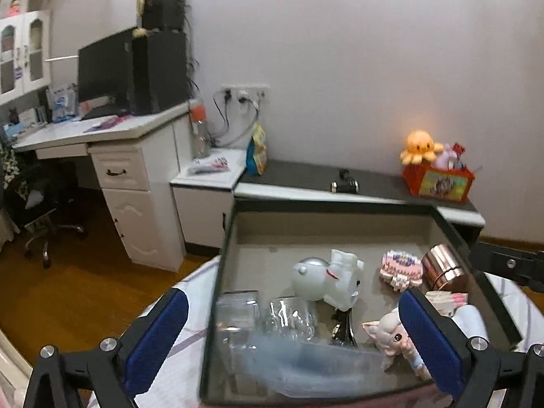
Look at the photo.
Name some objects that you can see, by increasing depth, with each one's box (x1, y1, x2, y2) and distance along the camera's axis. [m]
translucent plastic container: [240, 334, 384, 398]; 0.148 m
pink pig figurine: [363, 308, 431, 380]; 0.186 m
white astronaut figurine: [292, 249, 364, 311]; 0.211 m
black computer tower: [127, 31, 191, 115]; 0.860 m
black computer monitor: [78, 29, 134, 119]; 0.912 m
orange octopus plush toy: [400, 130, 444, 165]; 1.012 m
red toy box: [402, 163, 475, 202]; 1.054 m

